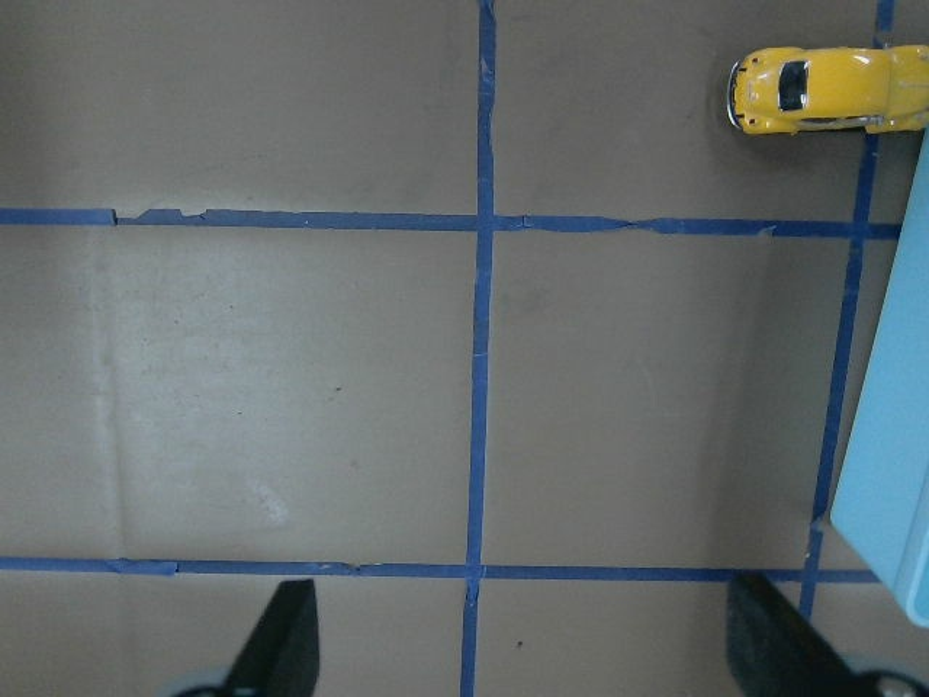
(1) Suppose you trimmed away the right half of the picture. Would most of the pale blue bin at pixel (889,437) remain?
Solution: No.
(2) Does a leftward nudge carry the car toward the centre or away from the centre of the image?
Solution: Toward the centre.
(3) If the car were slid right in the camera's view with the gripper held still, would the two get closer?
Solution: No.
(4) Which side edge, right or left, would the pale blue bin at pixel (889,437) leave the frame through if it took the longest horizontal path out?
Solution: Left.
